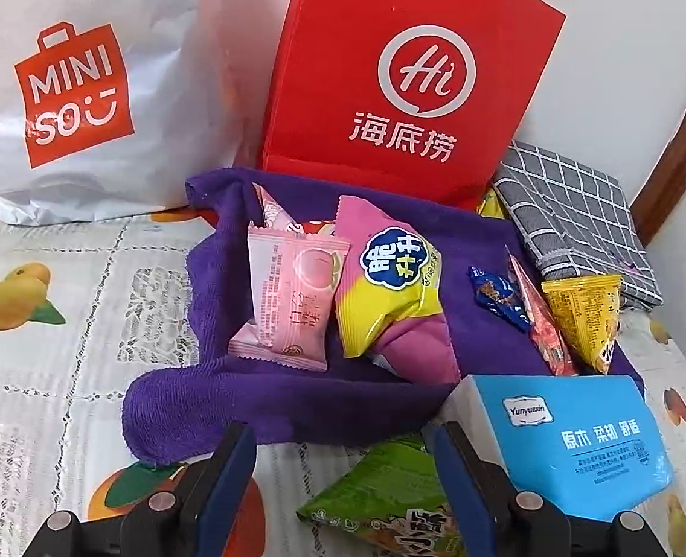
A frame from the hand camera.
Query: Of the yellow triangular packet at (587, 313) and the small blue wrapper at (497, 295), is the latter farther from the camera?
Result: Yes.
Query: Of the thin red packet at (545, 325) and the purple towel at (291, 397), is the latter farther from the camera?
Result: No.
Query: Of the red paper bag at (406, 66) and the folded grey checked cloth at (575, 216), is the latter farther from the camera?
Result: Yes.
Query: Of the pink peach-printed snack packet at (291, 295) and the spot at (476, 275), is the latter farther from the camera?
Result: Yes.
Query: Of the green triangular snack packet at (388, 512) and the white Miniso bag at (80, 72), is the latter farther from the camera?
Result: Yes.
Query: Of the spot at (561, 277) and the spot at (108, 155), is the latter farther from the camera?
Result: No.
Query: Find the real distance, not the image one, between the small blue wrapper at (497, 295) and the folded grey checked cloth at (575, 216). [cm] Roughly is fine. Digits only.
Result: 24
